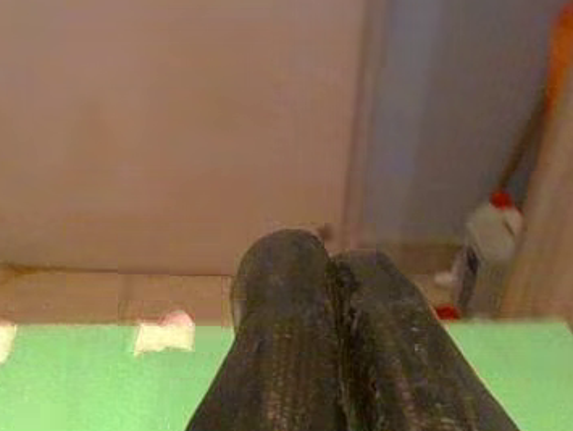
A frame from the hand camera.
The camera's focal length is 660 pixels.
Which would the camera see as farther away: the white bottle located at <491, 247> or the surface at <405, 388>?
the white bottle located at <491, 247>
quick q: the surface at <367, 55> under 56 centimeters from the cam? Yes or no?
no
How far is the surface at <129, 409> from me, looking through this camera?
45.3 centimeters
Could you estimate how far the surface at <367, 131> is from the camera?
123.3 centimeters
Please tell me whether the surface at <16, 355> or the surface at <443, 336> is farther from the camera.
the surface at <16, 355>
I want to know how far the surface at <344, 259> is from the camera.
9.1 centimeters
how far away is the white bottle located at <491, 247> from the surface at <16, 355>
86.6 centimeters
